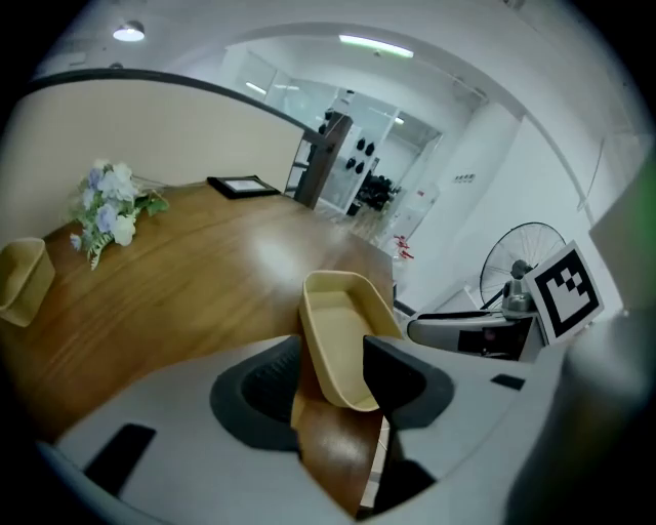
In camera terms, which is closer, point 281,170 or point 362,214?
point 281,170

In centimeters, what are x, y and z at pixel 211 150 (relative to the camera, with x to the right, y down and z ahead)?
(-33.0, -30.8, 31.6)

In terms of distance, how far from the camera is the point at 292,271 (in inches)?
9.79

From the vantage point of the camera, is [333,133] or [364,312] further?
[333,133]

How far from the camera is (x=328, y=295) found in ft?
0.78

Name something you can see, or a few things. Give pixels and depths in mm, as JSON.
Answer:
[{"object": "container", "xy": [342, 328], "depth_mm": 203}]

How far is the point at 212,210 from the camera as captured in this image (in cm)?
27.7

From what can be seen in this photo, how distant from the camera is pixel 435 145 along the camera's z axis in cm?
208.0

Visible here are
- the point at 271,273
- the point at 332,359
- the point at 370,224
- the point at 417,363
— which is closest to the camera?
the point at 417,363

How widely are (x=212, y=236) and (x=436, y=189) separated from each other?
96.01 inches

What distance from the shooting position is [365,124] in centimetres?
229.6

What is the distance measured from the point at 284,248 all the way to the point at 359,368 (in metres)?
0.23

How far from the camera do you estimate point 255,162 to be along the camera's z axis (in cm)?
49.2

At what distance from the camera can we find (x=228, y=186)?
13.98 inches

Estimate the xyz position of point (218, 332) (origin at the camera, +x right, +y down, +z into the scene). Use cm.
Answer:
(-11.6, 7.6, 13.2)

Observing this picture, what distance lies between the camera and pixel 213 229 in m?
0.24

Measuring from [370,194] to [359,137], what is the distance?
2.30m

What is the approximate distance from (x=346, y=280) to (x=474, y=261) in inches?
57.76
